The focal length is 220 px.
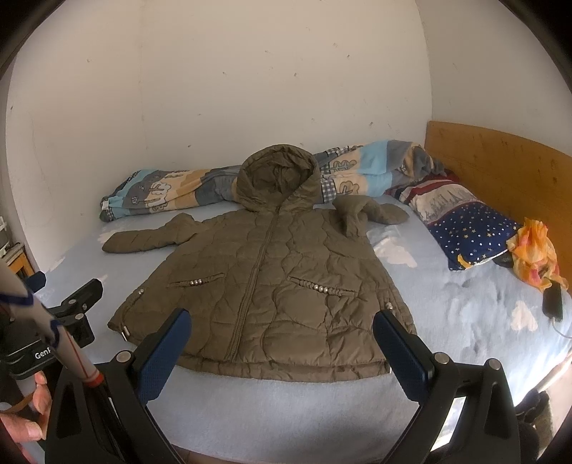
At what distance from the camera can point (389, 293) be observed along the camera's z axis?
350 mm

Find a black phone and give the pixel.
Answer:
(552,302)

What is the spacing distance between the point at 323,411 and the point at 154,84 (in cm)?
171.1

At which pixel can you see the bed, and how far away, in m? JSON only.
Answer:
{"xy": [465, 311], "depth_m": 0.317}

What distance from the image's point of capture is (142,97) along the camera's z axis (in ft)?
3.294

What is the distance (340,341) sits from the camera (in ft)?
0.927

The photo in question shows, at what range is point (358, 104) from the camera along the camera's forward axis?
1.021 metres

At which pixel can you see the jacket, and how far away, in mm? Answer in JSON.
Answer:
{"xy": [265, 286], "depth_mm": 404}

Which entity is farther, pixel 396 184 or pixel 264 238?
pixel 396 184

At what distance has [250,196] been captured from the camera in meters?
0.709

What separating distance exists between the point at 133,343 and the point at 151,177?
1017 mm

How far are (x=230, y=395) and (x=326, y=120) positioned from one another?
1294 mm

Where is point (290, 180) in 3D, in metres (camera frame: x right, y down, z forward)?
(0.028, -0.226, 0.738)

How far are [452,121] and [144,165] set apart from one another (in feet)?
6.330

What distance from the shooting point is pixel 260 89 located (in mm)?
1019

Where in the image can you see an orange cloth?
[533, 250]

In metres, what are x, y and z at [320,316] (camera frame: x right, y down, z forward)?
(0.061, 0.111, 0.332)

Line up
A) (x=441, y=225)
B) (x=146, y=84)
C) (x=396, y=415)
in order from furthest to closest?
1. (x=146, y=84)
2. (x=441, y=225)
3. (x=396, y=415)

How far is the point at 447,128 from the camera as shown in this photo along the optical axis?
807 mm

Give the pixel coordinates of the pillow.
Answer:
(472,228)

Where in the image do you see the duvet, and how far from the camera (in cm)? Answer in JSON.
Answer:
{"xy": [168, 189], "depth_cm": 92.5}

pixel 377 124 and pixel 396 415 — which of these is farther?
pixel 377 124

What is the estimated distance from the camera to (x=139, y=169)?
1.186 meters
